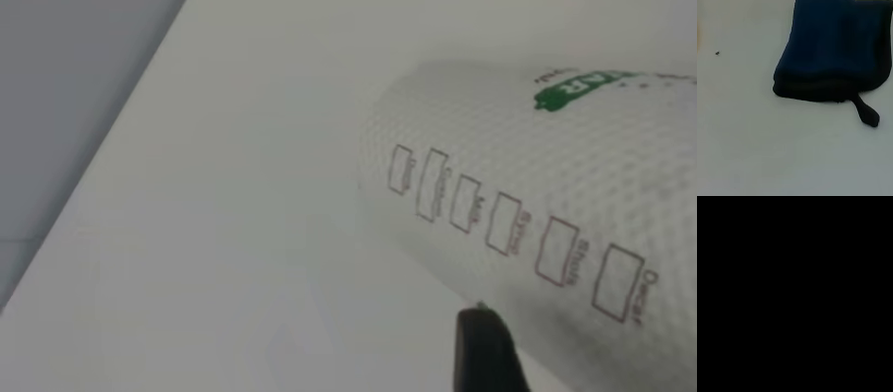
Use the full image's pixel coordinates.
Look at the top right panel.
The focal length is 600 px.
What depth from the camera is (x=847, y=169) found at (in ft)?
1.674

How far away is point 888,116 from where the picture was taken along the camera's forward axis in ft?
1.743

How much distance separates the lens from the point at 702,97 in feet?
1.899

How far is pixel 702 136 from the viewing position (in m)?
0.555

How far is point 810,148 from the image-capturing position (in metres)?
0.528

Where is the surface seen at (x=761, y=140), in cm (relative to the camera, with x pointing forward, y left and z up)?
(54.2, 3.0, -3.8)

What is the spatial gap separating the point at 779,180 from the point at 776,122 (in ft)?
0.194

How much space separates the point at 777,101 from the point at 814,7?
0.103m

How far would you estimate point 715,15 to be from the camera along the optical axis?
63.4 centimetres

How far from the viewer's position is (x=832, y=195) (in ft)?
1.639

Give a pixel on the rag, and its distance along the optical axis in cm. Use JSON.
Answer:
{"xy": [833, 49], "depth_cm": 56.4}

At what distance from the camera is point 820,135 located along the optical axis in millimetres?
533

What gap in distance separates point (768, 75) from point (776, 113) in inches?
1.81

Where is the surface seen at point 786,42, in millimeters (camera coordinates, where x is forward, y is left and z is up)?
(600, 9, 55)

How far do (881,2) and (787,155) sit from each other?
18.5 centimetres
